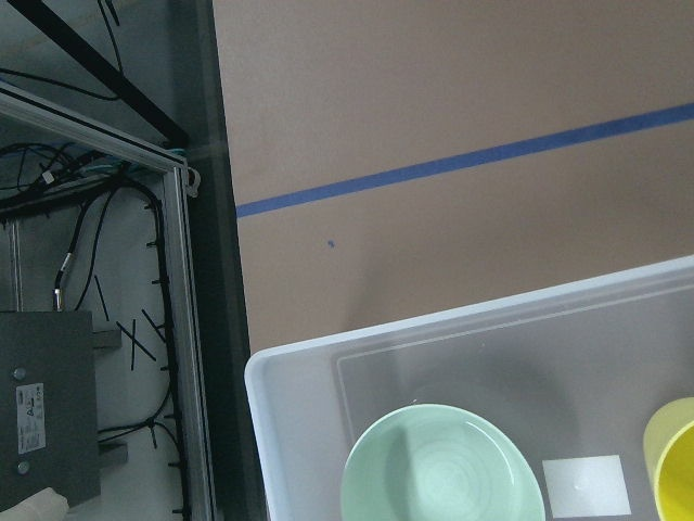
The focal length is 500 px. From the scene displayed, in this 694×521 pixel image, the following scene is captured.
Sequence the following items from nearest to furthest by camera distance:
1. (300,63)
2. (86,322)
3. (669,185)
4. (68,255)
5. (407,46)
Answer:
(669,185)
(407,46)
(300,63)
(86,322)
(68,255)

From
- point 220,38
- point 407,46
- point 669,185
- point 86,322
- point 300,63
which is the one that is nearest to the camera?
point 669,185

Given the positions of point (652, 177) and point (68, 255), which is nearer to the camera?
point (652, 177)

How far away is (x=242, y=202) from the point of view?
1.322 ft

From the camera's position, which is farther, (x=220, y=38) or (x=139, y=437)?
(x=139, y=437)

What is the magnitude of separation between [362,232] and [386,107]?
0.093 m

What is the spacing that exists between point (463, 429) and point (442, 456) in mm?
24

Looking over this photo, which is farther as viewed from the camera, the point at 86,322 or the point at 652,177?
the point at 86,322

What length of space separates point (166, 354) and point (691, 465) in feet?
3.789

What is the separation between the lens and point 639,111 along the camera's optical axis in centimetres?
31.3

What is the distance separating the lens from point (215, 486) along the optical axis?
1272 mm

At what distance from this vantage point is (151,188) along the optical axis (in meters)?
1.288

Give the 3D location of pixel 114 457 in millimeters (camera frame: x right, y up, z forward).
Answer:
(-569, -473, 1229)

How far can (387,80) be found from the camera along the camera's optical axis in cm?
36.9

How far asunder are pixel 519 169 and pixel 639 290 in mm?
105

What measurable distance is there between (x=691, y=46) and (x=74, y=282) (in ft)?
4.658

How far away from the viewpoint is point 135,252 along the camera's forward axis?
4.247 ft

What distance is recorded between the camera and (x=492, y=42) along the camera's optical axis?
34.6 centimetres

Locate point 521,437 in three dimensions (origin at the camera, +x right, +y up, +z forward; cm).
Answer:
(11.1, -11.2, 32.3)

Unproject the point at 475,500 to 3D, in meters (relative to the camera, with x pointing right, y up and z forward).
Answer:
(0.083, -0.155, 0.329)

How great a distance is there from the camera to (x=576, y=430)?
0.313 m

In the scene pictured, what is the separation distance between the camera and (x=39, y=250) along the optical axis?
1398 millimetres

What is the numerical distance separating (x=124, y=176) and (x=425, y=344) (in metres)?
1.184
